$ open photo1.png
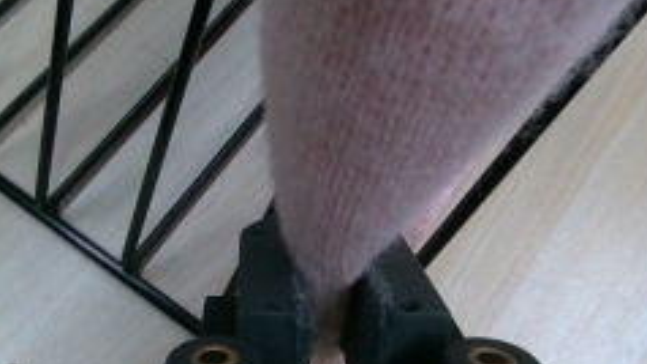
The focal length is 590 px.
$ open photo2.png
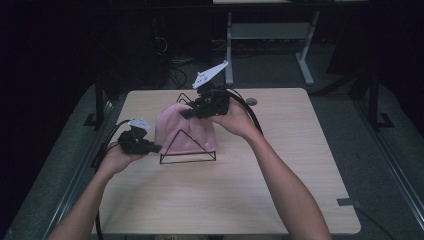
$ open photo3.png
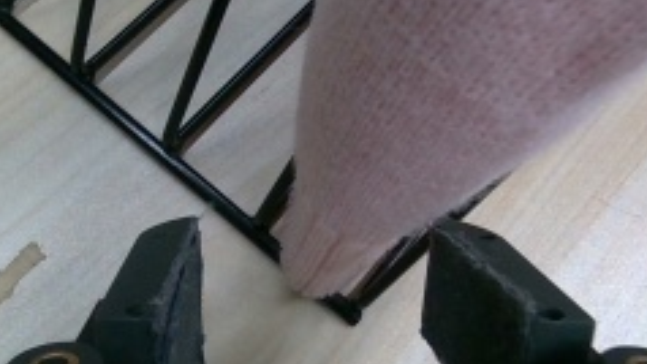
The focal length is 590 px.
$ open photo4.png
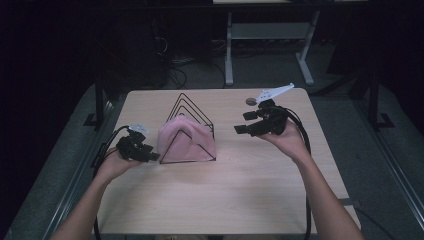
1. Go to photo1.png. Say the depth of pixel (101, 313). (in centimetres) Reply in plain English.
That's 16.6 cm.
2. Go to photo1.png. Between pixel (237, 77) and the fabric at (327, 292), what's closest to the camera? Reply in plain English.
The fabric at (327, 292) is nearer the lens.
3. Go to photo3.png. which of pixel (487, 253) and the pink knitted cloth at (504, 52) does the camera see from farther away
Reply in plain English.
My answer is pixel (487, 253).
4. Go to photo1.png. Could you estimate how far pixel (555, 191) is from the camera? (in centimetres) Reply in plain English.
About 21.0 cm.
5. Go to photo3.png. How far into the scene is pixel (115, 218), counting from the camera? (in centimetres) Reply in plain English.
14.9 cm from the camera.
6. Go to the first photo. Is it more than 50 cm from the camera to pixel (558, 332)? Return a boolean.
false
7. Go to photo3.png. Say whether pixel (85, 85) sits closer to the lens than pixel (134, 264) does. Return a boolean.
false
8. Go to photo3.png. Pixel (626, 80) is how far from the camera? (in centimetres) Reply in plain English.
6.9 cm.
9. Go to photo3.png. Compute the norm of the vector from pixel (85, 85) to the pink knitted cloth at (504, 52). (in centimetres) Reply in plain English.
Around 12.1 cm.
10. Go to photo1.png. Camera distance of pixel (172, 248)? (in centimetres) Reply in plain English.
I'd say 17.7 cm.
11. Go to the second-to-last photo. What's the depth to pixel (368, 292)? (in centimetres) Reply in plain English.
Maybe 15.2 cm.
